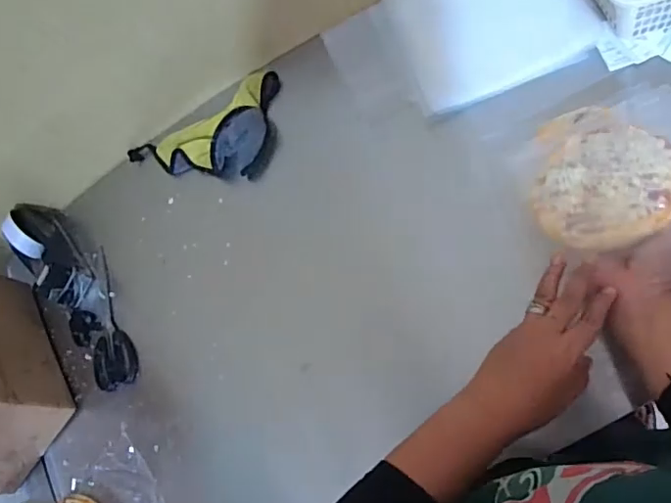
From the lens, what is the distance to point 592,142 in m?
0.54

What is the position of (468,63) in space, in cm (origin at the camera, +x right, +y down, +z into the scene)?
(14.6, -22.0, 66.6)

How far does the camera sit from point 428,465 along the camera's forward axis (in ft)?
1.29

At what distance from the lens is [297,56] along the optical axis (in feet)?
2.55

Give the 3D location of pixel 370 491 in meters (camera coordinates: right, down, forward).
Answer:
(0.016, 0.168, 0.404)

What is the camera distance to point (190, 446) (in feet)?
2.29

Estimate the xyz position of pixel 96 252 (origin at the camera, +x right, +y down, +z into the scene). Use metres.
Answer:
(-0.357, 0.000, 0.832)

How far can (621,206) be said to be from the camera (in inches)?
18.69

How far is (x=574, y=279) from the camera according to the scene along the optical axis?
447mm

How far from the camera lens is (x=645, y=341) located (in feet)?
1.34

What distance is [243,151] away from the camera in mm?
745

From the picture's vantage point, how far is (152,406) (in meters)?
0.73
